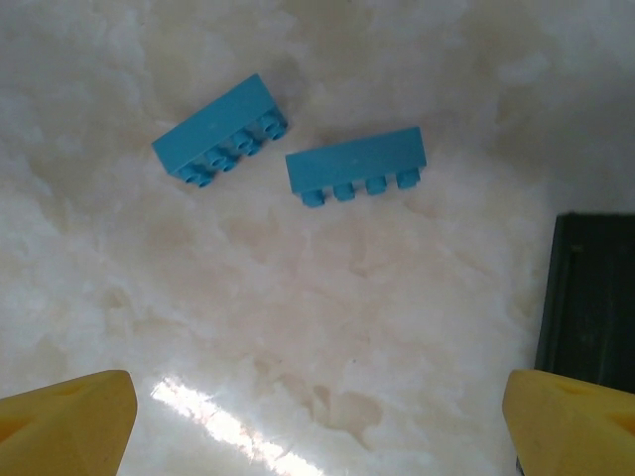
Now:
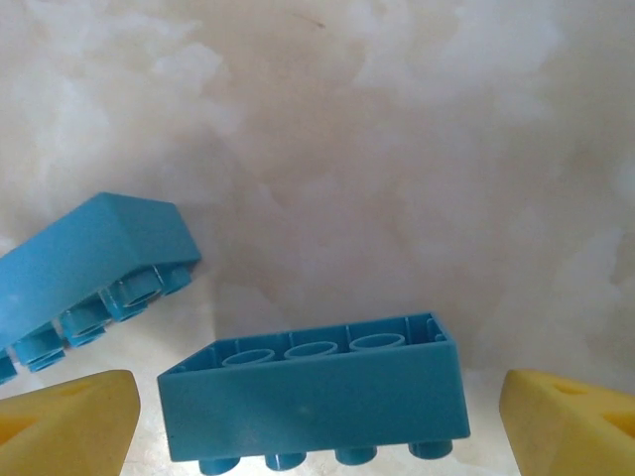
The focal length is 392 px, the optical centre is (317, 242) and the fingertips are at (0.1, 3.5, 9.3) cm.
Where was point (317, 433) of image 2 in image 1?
[360, 170]
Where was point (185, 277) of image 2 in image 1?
[282, 129]
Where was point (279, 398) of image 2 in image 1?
[343, 157]
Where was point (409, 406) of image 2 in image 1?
[399, 153]
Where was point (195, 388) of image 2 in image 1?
[304, 156]
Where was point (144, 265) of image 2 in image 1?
[274, 108]
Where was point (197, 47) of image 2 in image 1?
[283, 13]
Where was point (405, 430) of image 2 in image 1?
[398, 164]
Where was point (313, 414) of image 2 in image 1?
[359, 162]
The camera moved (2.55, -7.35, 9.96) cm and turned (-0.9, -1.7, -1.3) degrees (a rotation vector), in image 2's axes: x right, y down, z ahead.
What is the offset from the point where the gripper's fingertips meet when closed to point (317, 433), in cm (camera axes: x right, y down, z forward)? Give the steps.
In image 1: (360, 170)
Lens distortion: small
Corrected for the turn = (360, 170) rotated by (0.9, 1.7, 1.3) degrees = (374, 164)
Parallax in y = 164 − 433 = -269 px
Pixels from centre = 164 − 242 = -78 px
Depth = (focal length × move down − pixels from centre × move ahead) ÷ parallax = (392 × (-7.35) − (-78) × 9.96) ÷ (-269) = (-2881.2 − (-776.88)) ÷ (-269) = -2104.32 ÷ (-269) = 7.8 cm
Right of the camera = (x − centre x) × depth ÷ focal length = (317 − 317) × 7.8 ÷ 392 = 0.0 cm
Down from the camera = (y − centre y) × depth ÷ focal length = (433 − 242) × 7.8 ÷ 392 = 3.8 cm
From the fingertips = (right, down, depth) − fingertips = (0.0, 3.8, 7.8) − (0.1, 3.5, 9.3) = (-0.1, 0.3, -1.5) cm
Would the fingertips close on that exact spot? yes
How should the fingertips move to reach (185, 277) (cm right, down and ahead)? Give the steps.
In image 1: (282, 129)
Lens distortion: small
Corrected for the turn = (282, 129) rotated by (0.9, 1.7, 1.3) degrees = (296, 122)
Parallax in y = 122 − 277 = -155 px
Pixels from centre = 122 − 242 = -120 px
Depth = (focal length × move down − pixels from centre × move ahead) ÷ parallax = (392 × (-7.35) − (-120) × 9.96) ÷ (-155) = (-2881.2 − (-1195.2)) ÷ (-155) = -1686 ÷ (-155) = 10.9 cm
Right of the camera = (x − centre x) × depth ÷ focal length = (185 − 317) × 10.9 ÷ 392 = -3.7 cm
Down from the camera = (y − centre y) × depth ÷ focal length = (277 − 242) × 10.9 ÷ 392 = 1.0 cm
From the fingertips = (right, down, depth) − fingertips = (-3.7, 1.0, 10.9) − (0.1, 3.5, 9.3) = (-3.8, -2.5, 1.6) cm
Would the fingertips close on that exact spot? no
